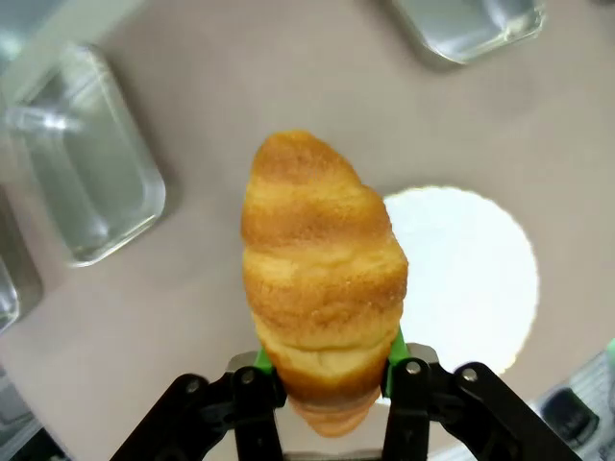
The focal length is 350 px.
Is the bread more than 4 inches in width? Nope.
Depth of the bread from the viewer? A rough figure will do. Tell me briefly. Approximately 4 inches.
